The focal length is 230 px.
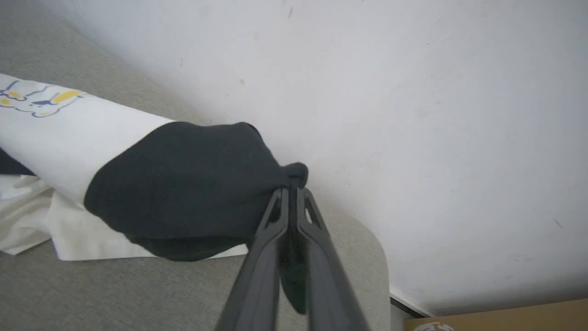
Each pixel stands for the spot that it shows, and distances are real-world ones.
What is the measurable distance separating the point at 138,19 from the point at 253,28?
231mm

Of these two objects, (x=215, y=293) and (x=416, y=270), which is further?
(x=416, y=270)

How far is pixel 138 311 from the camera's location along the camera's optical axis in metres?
0.209

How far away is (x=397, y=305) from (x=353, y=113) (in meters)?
0.705

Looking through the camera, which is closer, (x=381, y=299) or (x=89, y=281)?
(x=89, y=281)

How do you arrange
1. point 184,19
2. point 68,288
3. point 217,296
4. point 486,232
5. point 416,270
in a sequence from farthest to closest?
1. point 416,270
2. point 486,232
3. point 184,19
4. point 217,296
5. point 68,288

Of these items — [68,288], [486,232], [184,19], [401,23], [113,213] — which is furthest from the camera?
[486,232]

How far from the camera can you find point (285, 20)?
340mm

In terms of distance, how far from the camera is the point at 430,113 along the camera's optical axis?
1.162ft

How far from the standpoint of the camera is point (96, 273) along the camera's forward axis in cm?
20.6

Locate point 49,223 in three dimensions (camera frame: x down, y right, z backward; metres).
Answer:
(0.053, -0.218, -0.198)

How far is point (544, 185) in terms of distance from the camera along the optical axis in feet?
1.184

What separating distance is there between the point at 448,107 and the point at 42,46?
1.996 ft

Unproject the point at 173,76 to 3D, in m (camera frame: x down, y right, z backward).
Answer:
(-0.182, -0.240, -0.466)

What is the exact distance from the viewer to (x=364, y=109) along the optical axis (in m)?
0.384

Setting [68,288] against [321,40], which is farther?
[321,40]

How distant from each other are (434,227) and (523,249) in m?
0.183

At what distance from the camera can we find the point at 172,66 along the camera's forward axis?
45.1cm

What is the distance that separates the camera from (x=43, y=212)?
8.08 inches

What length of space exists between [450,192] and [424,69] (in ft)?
0.809

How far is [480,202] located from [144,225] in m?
0.531

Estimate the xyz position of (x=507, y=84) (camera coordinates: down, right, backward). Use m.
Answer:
(-0.111, 0.298, -0.298)

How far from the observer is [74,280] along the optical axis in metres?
0.195
